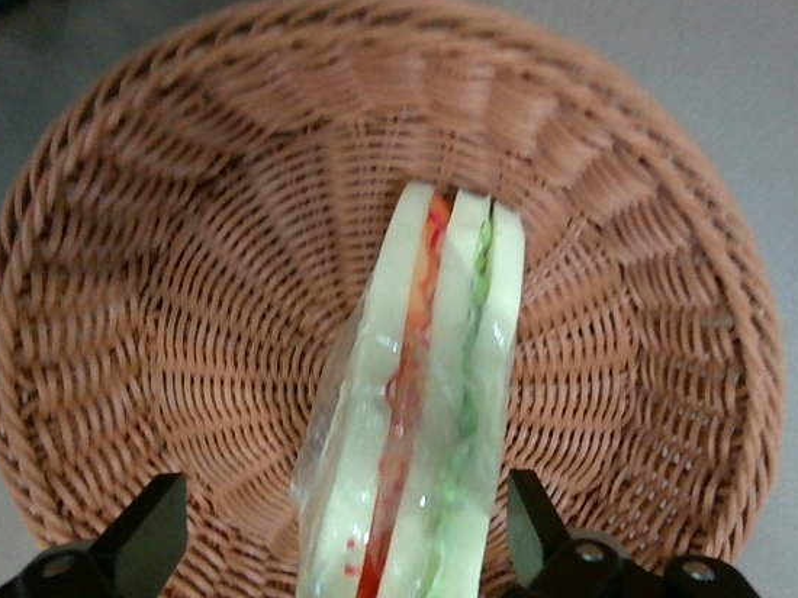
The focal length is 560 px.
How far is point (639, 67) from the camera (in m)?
0.219
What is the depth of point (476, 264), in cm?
19.4
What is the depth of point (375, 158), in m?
0.222
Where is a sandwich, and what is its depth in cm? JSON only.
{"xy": [398, 502], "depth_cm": 14.8}
